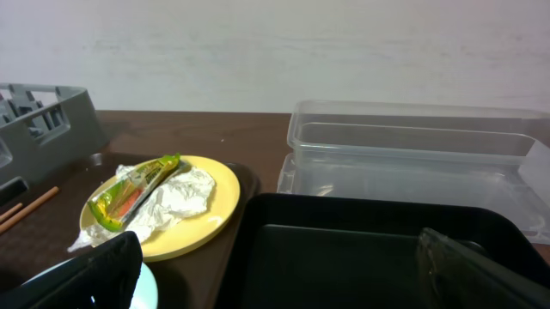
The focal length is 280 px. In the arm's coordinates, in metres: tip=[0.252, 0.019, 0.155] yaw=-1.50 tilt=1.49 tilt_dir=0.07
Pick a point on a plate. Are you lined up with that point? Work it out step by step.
Plate: pixel (170, 243)
Going straight down, the gripper lands: below the image
Error right in the image ≈ -0.115 m
Error up in the image ≈ 0.146 m
Image right, in the arm's axes = (cos(yaw), sin(yaw)) = (cos(-1.50), sin(-1.50)) = (0.071, -0.997)
Image up, in the arm's axes = (-sin(yaw), cos(yaw)) = (0.997, 0.071)
Move = error right × image right + error up × image up = -0.115 × (0.071, -0.997) + 0.146 × (0.997, 0.071) = (0.137, 0.125) m
New position = tip + move = (0.252, 0.019) + (0.137, 0.125) = (0.389, 0.144) m
Length of the move = √(0.137² + 0.125²) = 0.185 m
Lined up (within 0.02 m)? 0.185 ≥ 0.02, so no
